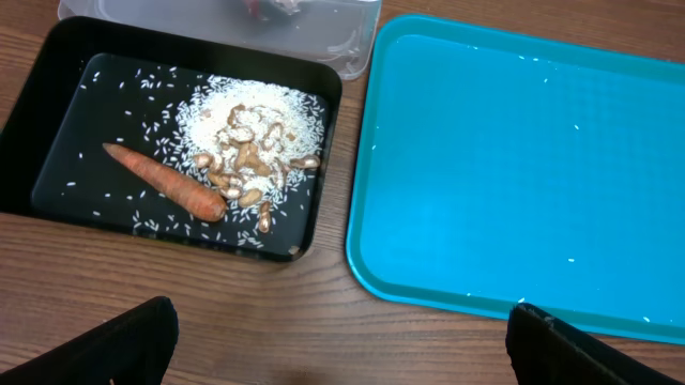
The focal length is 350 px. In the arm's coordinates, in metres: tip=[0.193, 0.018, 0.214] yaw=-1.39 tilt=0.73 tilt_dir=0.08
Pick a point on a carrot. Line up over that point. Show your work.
Carrot: pixel (162, 182)
Going straight down, the gripper lands at: (317, 297)
Gap right in the image ≈ -0.138 m
Gap up in the image ≈ 0.094 m
Image right, in the arm's axes = (cos(yaw), sin(yaw)) = (cos(-1.39), sin(-1.39)) = (0.180, -0.984)
Image up, in the arm's axes = (-sin(yaw), cos(yaw)) = (0.984, 0.180)
Move = gap right × image right + gap up × image up = -0.138 × (0.180, -0.984) + 0.094 × (0.984, 0.180) = (0.068, 0.153) m
Goal = tip + move = (0.193, 0.018) + (0.068, 0.153) = (0.261, 0.171) m
Length of the move = √(0.068² + 0.153²) = 0.167 m
Lined up before moving (within 0.02 m)? 0.167 ≥ 0.02, so no
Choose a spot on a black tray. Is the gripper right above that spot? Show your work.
Black tray: pixel (64, 128)
Going straight down, the gripper lands at: (317, 297)
Gap right in the image ≈ -0.245 m
Gap up in the image ≈ 0.150 m
Image right, in the arm's axes = (cos(yaw), sin(yaw)) = (cos(-1.39), sin(-1.39)) = (0.180, -0.984)
Image up, in the arm's axes = (-sin(yaw), cos(yaw)) = (0.984, 0.180)
Move = gap right × image right + gap up × image up = -0.245 × (0.180, -0.984) + 0.150 × (0.984, 0.180) = (0.103, 0.268) m
Goal = tip + move = (0.193, 0.018) + (0.103, 0.268) = (0.296, 0.286) m
Length of the move = √(0.103² + 0.268²) = 0.287 m
Lined up (within 0.02 m)? 0.287 ≥ 0.02, so no
